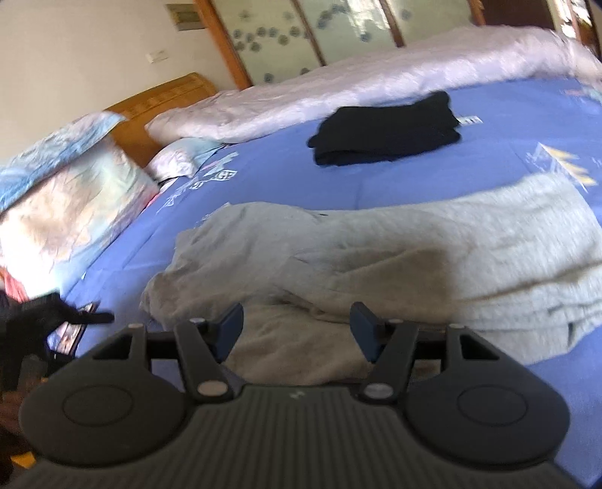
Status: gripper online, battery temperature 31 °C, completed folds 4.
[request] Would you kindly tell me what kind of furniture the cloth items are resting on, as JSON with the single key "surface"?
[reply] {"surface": "bed"}
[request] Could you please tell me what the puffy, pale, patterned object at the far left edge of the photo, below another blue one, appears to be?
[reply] It appears to be a pillow with a pale, multicoloured pattern.
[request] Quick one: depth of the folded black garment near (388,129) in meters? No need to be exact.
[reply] approximately 0.45 m
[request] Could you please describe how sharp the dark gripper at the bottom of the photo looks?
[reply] The gripper looks reasonably sharp, with its edges and ridges clearly visible.
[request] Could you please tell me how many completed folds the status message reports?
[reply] The status message reports 4 completed folds.
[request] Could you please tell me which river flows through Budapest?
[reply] The Danube
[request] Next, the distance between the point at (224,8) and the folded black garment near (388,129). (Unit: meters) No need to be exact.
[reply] approximately 2.30 m
